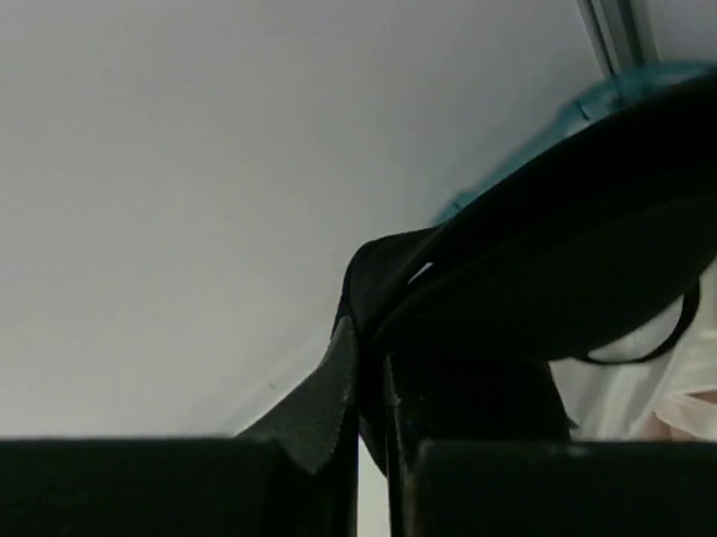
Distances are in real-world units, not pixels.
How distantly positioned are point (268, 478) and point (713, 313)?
27.4 cm

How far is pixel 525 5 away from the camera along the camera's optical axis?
1.105 feet

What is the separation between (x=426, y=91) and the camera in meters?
0.35

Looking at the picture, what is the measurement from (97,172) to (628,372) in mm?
272

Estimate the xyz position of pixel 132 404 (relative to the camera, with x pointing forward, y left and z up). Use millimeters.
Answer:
(441, 168, -101)

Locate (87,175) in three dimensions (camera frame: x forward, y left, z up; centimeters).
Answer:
(28.8, 13.3, 4.6)

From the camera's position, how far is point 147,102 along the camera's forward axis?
274 millimetres

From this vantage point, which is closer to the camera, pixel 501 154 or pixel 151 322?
pixel 151 322

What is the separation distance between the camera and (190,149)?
30.4 centimetres

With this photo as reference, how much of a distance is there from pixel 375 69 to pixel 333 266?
0.516 feet

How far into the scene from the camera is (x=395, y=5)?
29.6cm

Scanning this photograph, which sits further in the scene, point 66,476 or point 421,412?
point 421,412

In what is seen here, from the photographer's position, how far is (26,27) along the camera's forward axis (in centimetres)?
22.9

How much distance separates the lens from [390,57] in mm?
319

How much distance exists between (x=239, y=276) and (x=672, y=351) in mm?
261

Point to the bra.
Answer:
[607, 221]

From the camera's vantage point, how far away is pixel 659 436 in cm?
27.3

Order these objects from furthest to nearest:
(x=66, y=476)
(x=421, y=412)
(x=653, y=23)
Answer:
(x=653, y=23) > (x=421, y=412) > (x=66, y=476)
